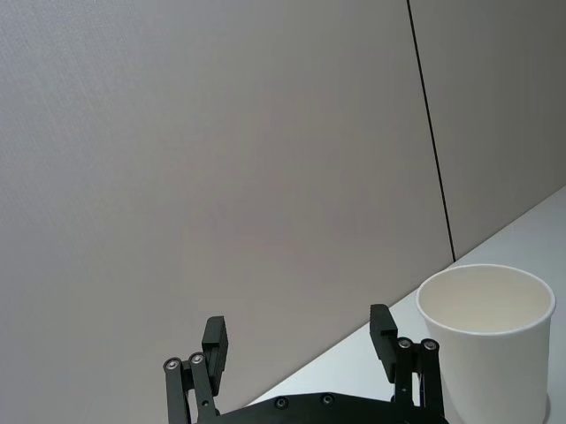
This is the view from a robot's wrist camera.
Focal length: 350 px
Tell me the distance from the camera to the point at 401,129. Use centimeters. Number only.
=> 42
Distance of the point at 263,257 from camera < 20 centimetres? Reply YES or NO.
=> NO
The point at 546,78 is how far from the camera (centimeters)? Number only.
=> 55
